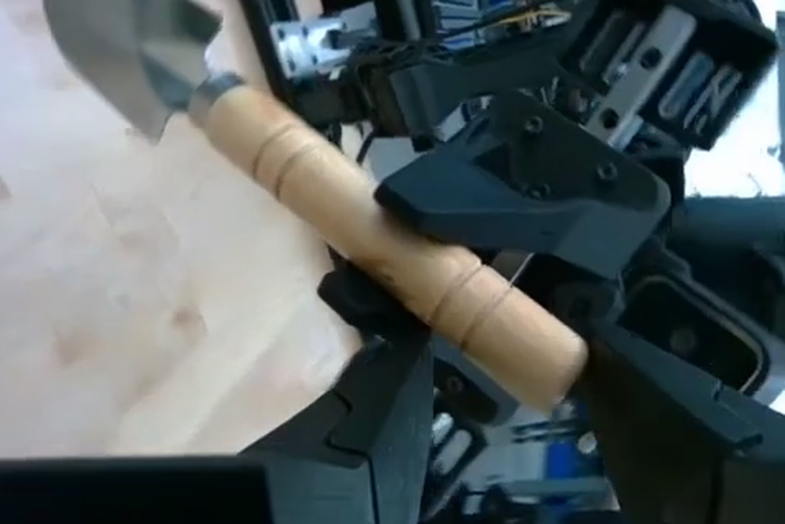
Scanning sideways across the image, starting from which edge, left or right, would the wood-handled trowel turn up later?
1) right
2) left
1) right
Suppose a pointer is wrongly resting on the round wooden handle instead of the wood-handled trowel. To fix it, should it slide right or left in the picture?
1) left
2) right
1) left
